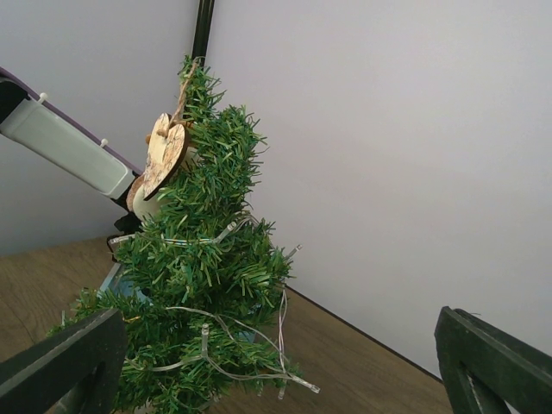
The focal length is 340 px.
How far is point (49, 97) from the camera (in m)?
0.738
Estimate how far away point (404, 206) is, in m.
0.709
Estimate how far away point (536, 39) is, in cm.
54.9
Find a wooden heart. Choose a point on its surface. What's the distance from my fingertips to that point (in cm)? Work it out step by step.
Where the fingertips would meet: pixel (279, 328), depth ≈ 9.5 cm
Wooden heart: pixel (166, 151), depth ≈ 28.6 cm
Forward = object depth − fingertip depth = 28.6 − 9.5 = 19.1 cm
Right of the fingertips ≈ -9.4 cm
Down from the fingertips ≈ -8.2 cm
Straight-line distance = √(forward² + right² + down²) = √(19.1² + (-9.4)² + (-8.2)²) = 22.8 cm
